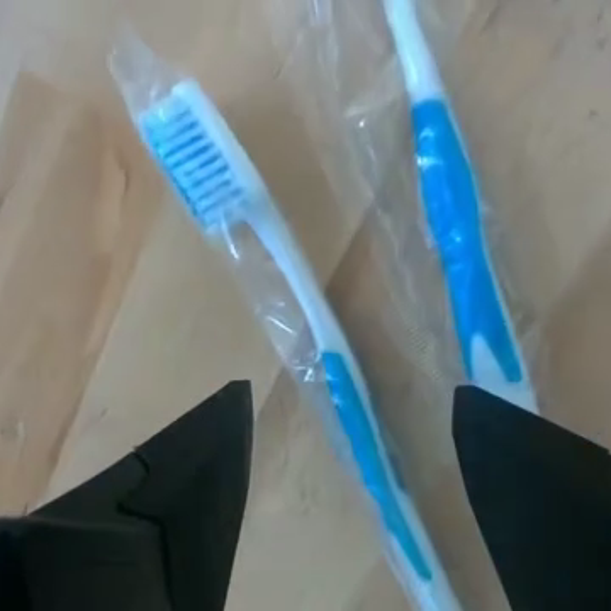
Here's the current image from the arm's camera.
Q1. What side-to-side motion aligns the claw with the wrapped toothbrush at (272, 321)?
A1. 2 centimetres to the left

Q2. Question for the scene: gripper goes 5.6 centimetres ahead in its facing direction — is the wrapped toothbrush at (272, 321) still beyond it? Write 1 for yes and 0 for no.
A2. 0

